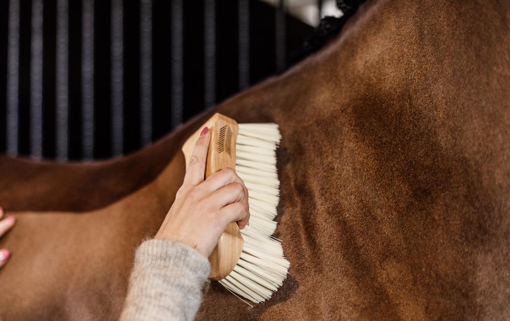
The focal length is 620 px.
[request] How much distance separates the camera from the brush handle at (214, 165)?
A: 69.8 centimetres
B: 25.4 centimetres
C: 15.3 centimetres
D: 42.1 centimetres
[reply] A
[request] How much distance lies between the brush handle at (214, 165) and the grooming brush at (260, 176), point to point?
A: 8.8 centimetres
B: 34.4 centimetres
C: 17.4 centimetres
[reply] A
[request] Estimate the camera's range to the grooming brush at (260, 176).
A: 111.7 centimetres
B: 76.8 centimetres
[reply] B
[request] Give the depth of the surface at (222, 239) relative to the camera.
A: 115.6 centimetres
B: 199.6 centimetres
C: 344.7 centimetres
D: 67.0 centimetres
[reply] D
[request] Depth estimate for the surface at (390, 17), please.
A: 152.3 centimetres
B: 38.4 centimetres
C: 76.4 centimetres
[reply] C
